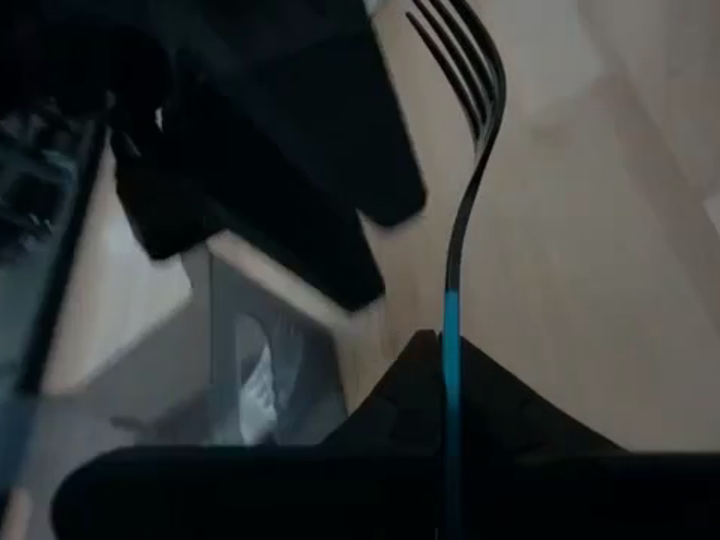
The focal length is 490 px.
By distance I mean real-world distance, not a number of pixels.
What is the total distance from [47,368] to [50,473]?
0.116 metres

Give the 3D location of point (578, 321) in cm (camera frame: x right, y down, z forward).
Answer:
(8.1, 1.9, 17.4)

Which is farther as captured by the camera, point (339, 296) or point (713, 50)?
point (713, 50)

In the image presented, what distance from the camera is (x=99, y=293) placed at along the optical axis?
0.463 m

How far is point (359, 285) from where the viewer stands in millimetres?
115

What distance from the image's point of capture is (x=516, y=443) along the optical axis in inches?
2.30

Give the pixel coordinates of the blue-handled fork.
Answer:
(453, 267)

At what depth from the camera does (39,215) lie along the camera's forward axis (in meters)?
3.889

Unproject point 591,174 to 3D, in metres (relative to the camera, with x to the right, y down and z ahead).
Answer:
(0.096, -0.040, 0.194)

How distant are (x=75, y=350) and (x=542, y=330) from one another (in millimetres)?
418

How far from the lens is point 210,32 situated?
0.273 feet

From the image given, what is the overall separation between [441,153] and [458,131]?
0.047 ft

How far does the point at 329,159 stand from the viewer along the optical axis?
0.272 ft

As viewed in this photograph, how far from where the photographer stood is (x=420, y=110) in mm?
279

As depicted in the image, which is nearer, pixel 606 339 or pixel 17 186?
pixel 606 339

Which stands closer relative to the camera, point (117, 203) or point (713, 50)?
point (713, 50)

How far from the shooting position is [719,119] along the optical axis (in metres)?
0.169

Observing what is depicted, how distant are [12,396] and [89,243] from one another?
0.162m
